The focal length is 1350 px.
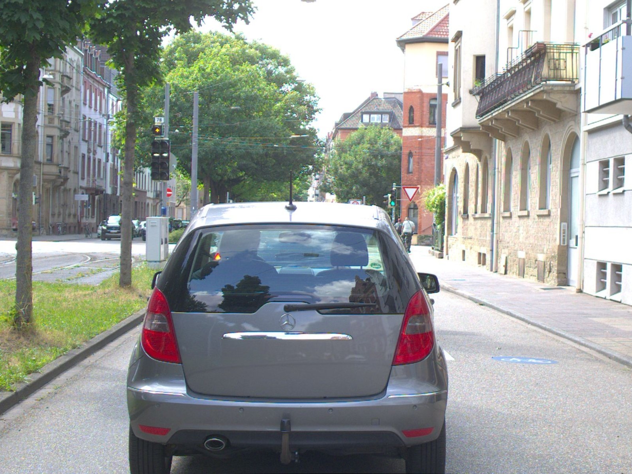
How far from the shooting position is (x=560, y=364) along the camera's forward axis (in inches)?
589

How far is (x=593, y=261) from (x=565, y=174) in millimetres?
4301

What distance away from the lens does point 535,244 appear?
36.8 meters

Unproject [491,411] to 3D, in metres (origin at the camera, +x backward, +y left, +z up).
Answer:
(-10.92, -1.42, -1.40)

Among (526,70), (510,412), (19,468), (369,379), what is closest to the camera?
(369,379)

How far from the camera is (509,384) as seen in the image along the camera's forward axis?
12887 mm

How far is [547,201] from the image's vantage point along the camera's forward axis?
116ft

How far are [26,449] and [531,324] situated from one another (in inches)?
527

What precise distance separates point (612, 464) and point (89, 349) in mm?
7230

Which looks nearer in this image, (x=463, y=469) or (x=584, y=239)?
(x=463, y=469)

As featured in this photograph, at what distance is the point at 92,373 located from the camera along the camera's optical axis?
13.0 metres

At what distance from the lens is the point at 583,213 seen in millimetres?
31824

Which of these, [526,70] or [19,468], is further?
[526,70]

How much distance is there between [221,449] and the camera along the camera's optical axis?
22.7 feet

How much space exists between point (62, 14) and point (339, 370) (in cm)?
877

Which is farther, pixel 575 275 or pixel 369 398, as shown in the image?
pixel 575 275

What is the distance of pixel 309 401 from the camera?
7027mm

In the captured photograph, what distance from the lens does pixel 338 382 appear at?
23.0ft

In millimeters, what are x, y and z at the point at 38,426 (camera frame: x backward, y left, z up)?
(-9755, 1993, -1349)

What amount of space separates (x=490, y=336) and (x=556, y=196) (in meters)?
17.1

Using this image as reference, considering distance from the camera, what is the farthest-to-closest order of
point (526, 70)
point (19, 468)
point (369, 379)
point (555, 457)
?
1. point (526, 70)
2. point (555, 457)
3. point (19, 468)
4. point (369, 379)

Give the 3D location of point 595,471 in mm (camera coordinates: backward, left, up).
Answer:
(-8449, -1747, -1461)

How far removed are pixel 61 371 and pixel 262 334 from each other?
5.98 m
